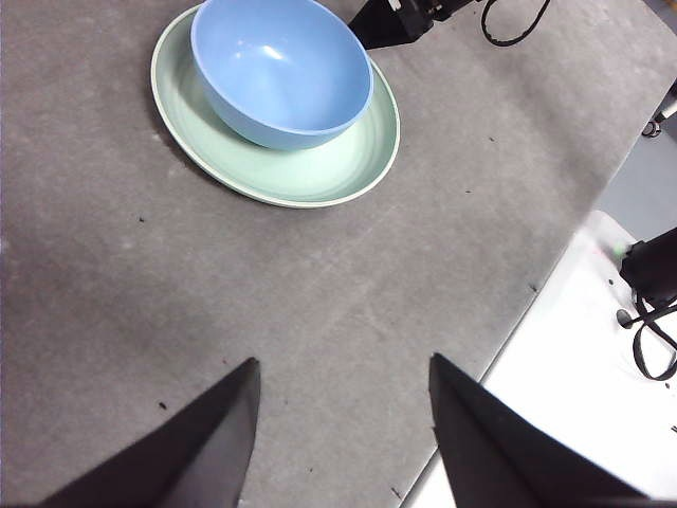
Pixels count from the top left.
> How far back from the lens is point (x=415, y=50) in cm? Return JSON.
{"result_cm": 51}
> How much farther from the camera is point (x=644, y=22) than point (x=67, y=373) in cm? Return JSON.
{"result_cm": 47}
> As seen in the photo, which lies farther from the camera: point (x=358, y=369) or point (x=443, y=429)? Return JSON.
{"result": "point (x=358, y=369)"}
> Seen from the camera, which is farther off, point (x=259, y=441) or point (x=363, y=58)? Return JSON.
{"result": "point (x=363, y=58)"}
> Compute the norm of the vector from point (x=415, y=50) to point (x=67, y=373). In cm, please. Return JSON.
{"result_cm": 43}
